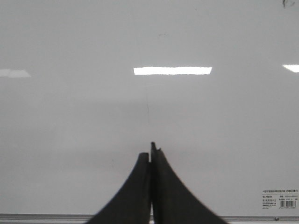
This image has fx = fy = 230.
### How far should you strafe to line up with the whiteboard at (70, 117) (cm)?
11.0 centimeters to the left

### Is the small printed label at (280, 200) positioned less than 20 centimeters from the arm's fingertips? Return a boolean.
false

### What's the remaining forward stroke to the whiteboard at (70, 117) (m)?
0.192 meters

